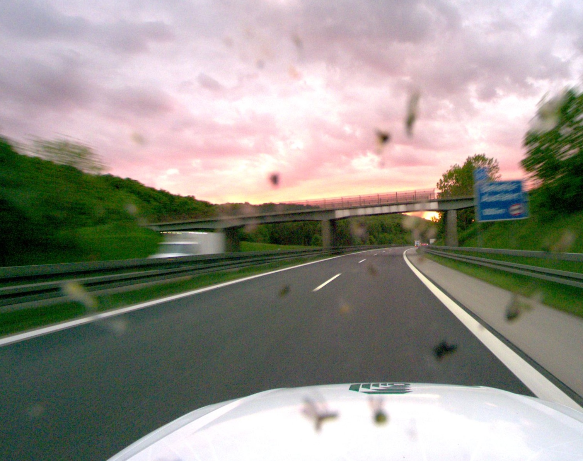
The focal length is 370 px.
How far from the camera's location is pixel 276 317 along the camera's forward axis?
8.02m

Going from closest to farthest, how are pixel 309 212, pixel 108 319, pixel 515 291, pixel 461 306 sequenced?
pixel 461 306 < pixel 108 319 < pixel 515 291 < pixel 309 212

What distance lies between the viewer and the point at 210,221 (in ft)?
175

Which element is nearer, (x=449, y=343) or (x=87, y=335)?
(x=449, y=343)

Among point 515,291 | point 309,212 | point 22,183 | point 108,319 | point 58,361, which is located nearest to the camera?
point 58,361

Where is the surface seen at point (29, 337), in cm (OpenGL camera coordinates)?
(-425, -179, -744)

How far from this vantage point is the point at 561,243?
15.7 metres

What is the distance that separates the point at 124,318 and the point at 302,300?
403 centimetres

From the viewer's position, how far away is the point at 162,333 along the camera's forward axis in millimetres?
7208

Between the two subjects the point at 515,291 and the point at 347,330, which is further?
the point at 515,291

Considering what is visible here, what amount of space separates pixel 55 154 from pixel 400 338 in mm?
38393

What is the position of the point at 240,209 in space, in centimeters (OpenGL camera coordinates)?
(-594, 270, -5125)

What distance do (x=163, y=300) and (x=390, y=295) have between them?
252 inches

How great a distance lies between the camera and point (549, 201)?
71.8 ft

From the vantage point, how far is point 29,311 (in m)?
10.1

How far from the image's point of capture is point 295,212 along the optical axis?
48.1 m

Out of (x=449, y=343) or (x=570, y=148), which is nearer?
(x=449, y=343)

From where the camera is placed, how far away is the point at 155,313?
30.7ft

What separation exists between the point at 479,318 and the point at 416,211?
136 feet

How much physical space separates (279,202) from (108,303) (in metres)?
38.8

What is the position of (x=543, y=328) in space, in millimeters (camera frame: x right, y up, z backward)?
(4302, -1660, -5609)

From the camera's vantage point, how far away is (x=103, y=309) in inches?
401

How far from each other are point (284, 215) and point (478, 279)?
36868 mm
